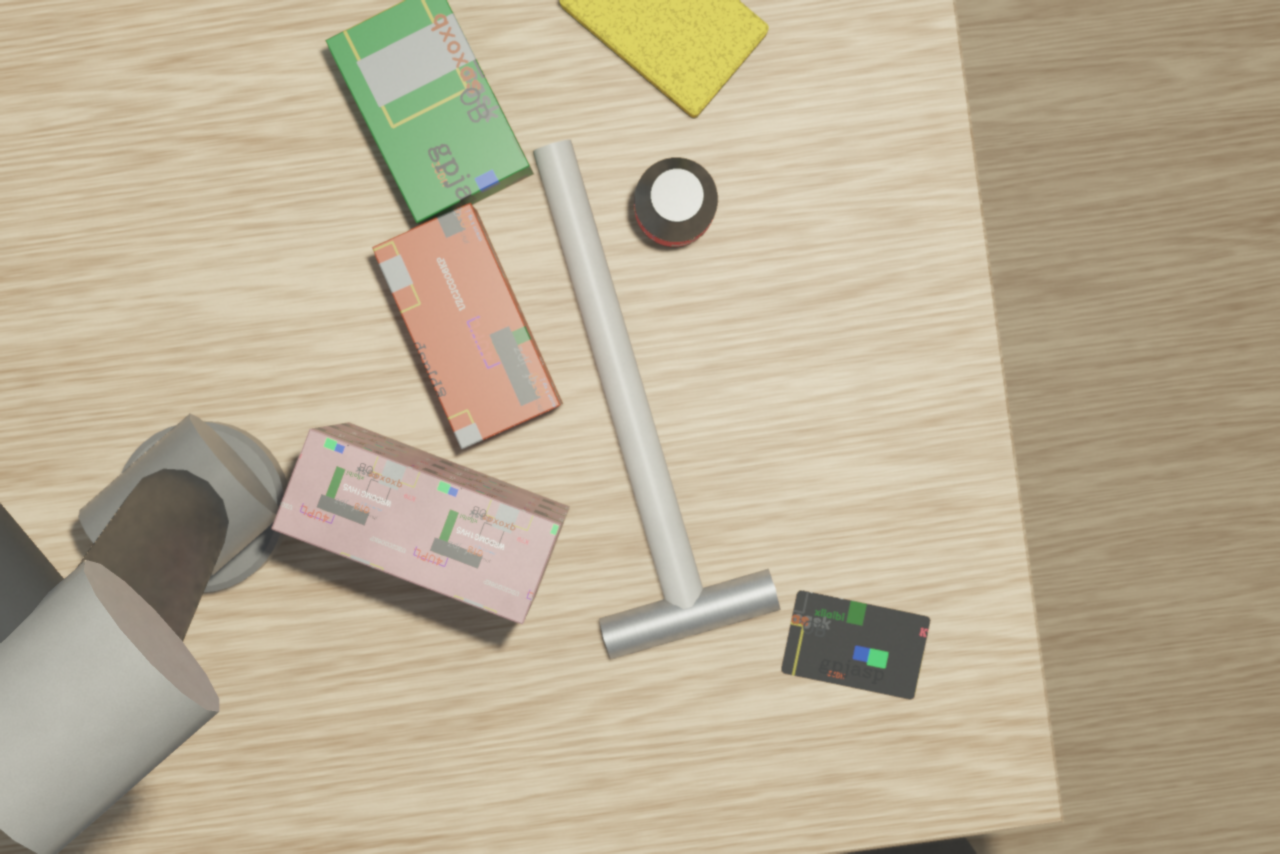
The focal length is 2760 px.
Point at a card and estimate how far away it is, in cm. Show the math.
Pixel: (855, 644)
Opposite edges: (789, 631), (922, 658)
Apparent size = sqrt((922 - 789)^2 + (658 - 631)^2) = 136 px
Actual size: about 8.5 cm
Depth = focal length * actual size / apparent size = 2760 * 8.5 / 136 = 172.5 cm
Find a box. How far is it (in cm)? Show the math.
Pixel: (467, 325)
Opposite edges: (422, 224), (512, 426)
Apparent size = sqrt((512 - 422)^2 + (426 - 224)^2) = 221 px
Actual size: about 13.2 cm
Depth = focal length * actual size / apparent size = 2760 * 13.2 / 221 = 164.9 cm
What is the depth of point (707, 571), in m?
1.73
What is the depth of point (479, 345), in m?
1.65
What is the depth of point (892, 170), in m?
1.72
